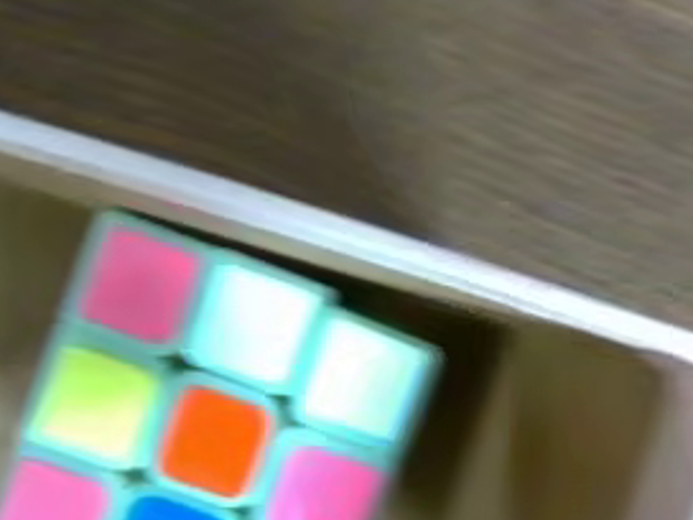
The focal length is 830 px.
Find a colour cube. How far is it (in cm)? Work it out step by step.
Position in the image: (228, 398)
Edge pixels: (40, 376), (381, 497)
Size in the image = √((381 − 40)² + (497 − 376)²) = 362 px
Physical size ≈ 5.7 cm
Depth = focal length × physical size / size in the image = 830 × 5.7 / 362 = 13.1 cm
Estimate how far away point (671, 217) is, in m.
0.192
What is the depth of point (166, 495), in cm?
12.9
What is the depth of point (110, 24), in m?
0.179
